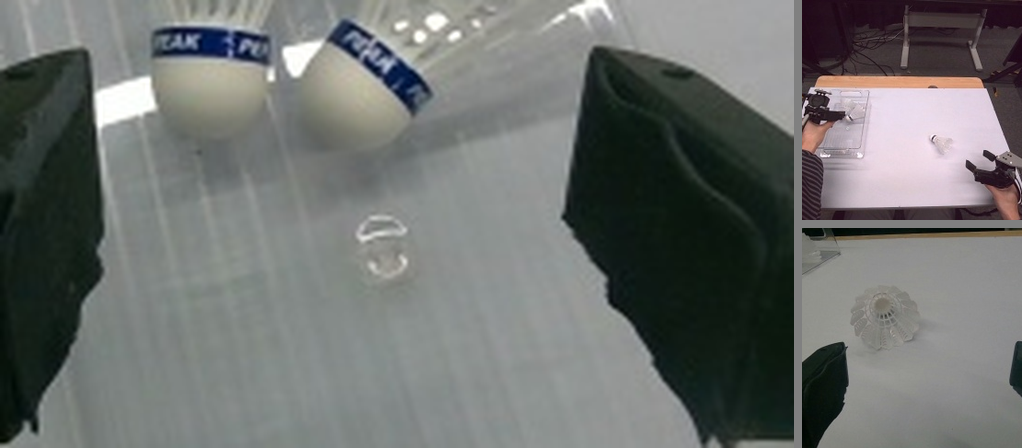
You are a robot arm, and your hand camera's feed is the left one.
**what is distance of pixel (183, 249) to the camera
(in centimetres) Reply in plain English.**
The camera is separated from pixel (183, 249) by 18.6 cm.

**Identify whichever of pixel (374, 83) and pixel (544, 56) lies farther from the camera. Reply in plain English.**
Out of pixel (374, 83) and pixel (544, 56), the one further from the camera is pixel (544, 56).

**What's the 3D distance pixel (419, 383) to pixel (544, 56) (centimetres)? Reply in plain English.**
The vector from pixel (419, 383) to pixel (544, 56) has a length of 8.6 cm.

